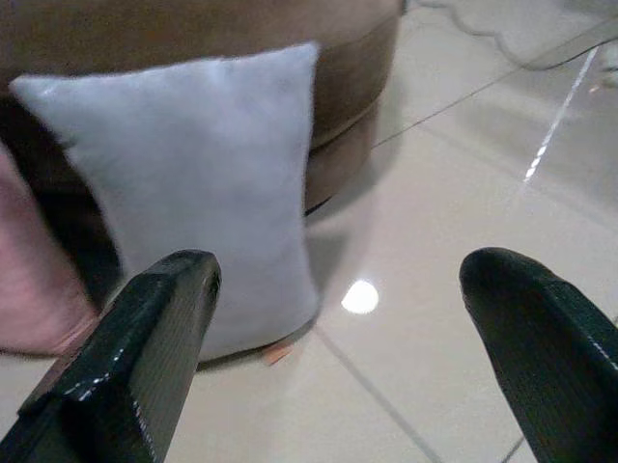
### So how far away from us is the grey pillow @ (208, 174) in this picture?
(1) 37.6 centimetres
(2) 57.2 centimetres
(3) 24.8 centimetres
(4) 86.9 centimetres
1

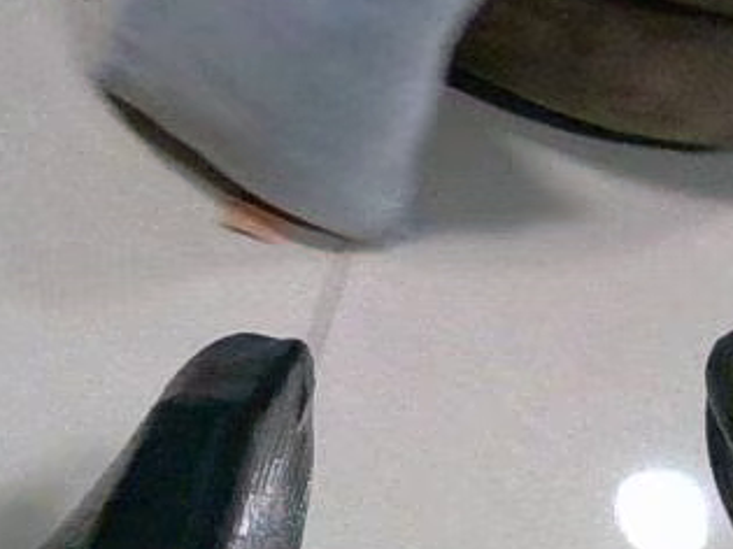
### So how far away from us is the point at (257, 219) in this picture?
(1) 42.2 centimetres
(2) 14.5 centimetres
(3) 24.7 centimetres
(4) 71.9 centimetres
4

